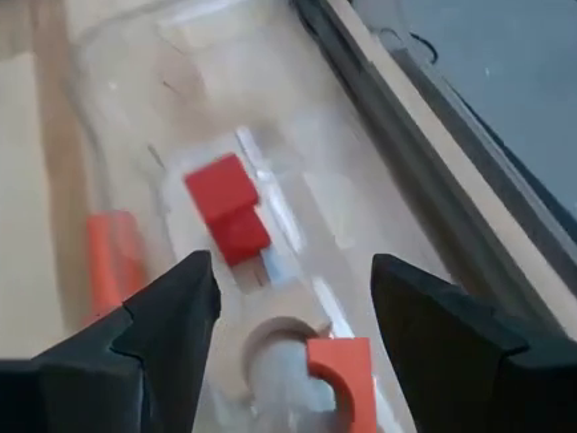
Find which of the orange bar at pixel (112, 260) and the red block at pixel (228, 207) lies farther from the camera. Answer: the orange bar
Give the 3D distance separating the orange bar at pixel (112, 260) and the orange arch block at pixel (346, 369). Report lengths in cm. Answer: approx. 13.8 cm
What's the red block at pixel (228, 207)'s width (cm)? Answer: approx. 2.9 cm
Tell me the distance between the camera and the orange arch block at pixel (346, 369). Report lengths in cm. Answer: approx. 18.0 cm
